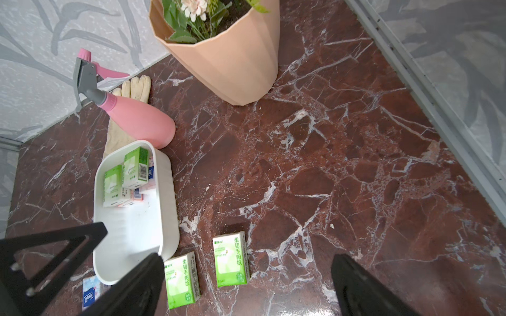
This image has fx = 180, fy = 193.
If the image were spun half a turn in its own plane, would the pink spray bottle at [139, 119] lie to the left or right of the green packet at [230, 256]?
Options: right | left
Answer: right
Counting objects from the left edge of the photo, would the pink spray bottle at [139, 119] be counted before the green packet at [230, 256]?
Options: no | yes
Answer: yes
